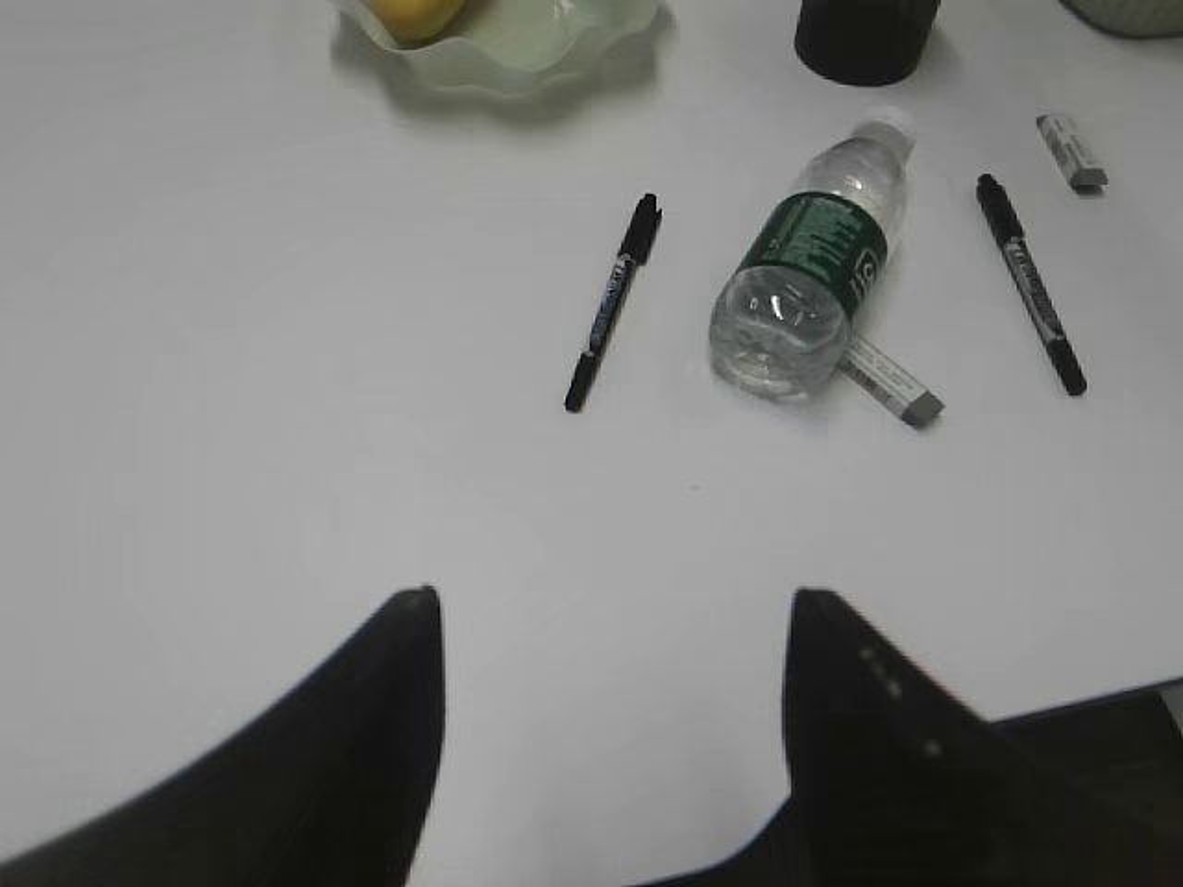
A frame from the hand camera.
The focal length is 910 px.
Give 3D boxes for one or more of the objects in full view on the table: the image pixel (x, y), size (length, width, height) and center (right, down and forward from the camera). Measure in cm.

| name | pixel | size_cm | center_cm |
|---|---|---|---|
| clear plastic bottle | [780, 326] | [16.7, 5.6, 5.8] | [11.6, -9.8, 43.6] |

